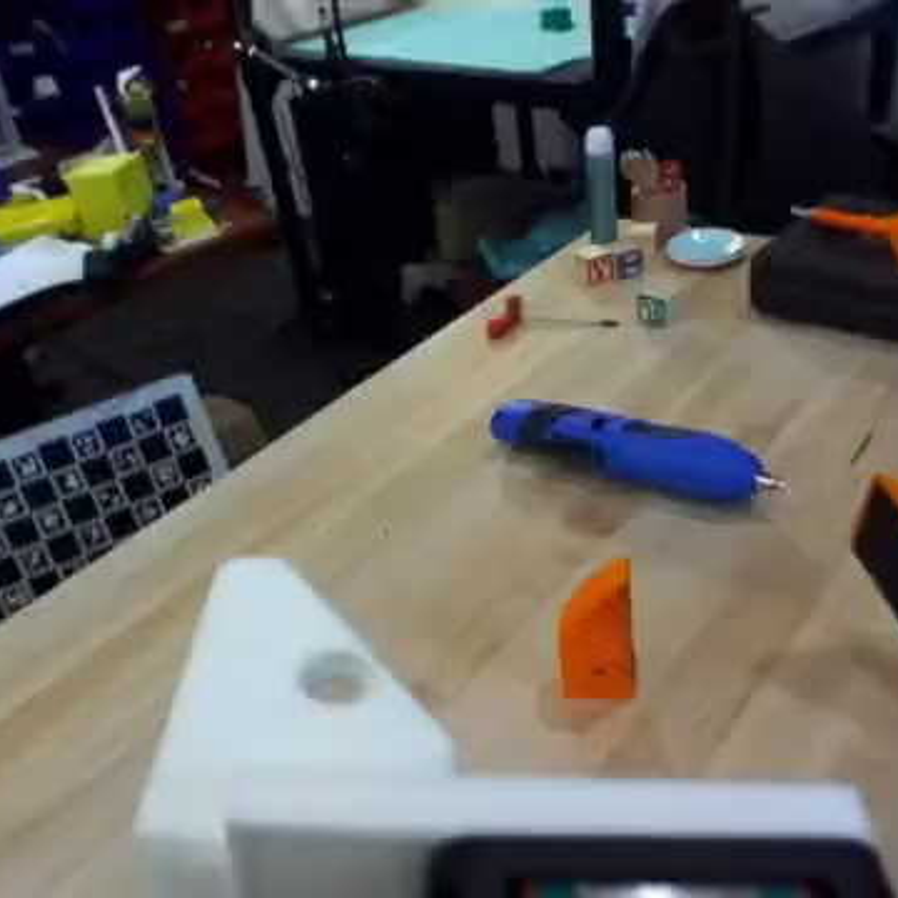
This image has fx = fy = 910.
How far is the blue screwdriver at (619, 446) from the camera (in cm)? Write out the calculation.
Physical size ≈ 22.0 cm
Opposite edges: (491, 414), (777, 486)
Apparent size = sqrt((777 - 491)^2 + (486 - 414)^2) = 295 px
Depth = focal length * physical size / apparent size = 910 * 22.0 / 295 = 67.9 cm
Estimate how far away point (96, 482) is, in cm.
159.0
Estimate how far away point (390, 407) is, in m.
0.808
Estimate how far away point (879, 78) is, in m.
2.143
